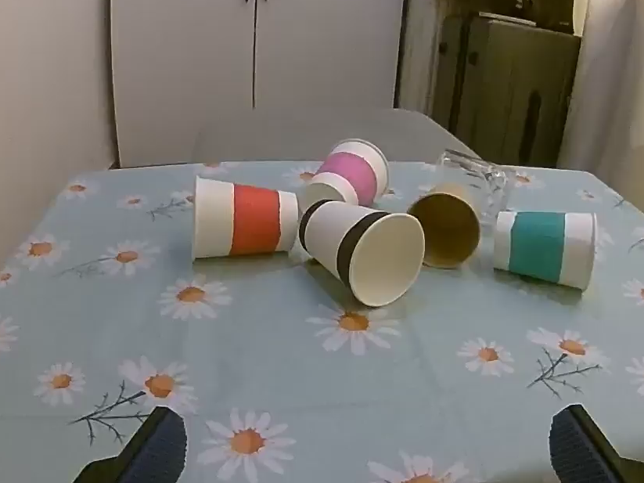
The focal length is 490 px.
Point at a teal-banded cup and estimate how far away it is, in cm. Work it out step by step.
Position in the image: (545, 246)
Endpoints: (541, 279), (548, 212)
Apparent size = sqrt((548 - 541)^2 + (279 - 212)^2) = 67 px
Real size: about 6.0 cm
Depth = focal length * real size / apparent size = 490 * 6.0 / 67 = 43.9 cm
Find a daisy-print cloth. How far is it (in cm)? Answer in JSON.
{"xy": [366, 461], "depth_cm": 25.7}
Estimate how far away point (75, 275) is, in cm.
37.4
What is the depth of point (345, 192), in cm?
45.2
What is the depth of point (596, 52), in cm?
107.3
